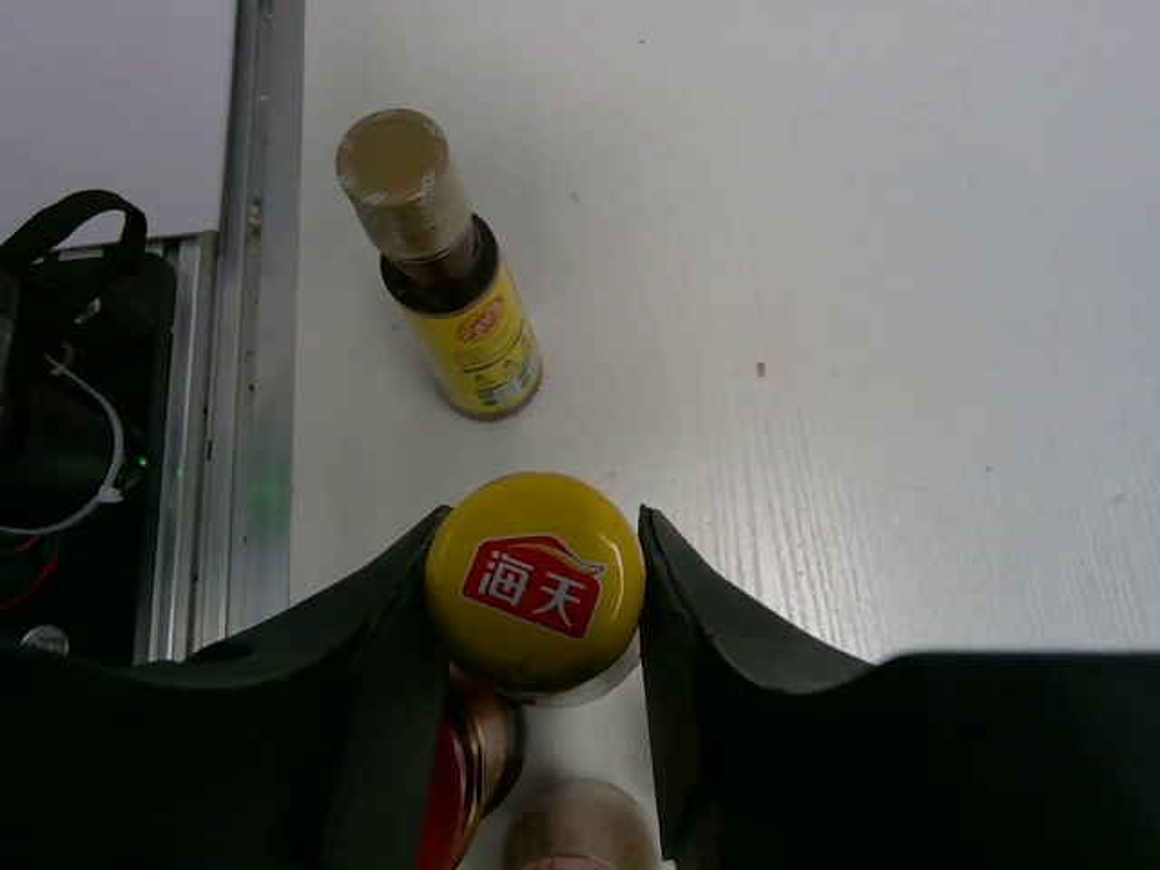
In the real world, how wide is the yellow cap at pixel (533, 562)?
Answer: roughly 3.3 cm
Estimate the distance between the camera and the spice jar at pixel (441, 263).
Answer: 19.6 cm from the camera.
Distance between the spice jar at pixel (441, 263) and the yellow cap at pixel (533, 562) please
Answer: 11.7 cm
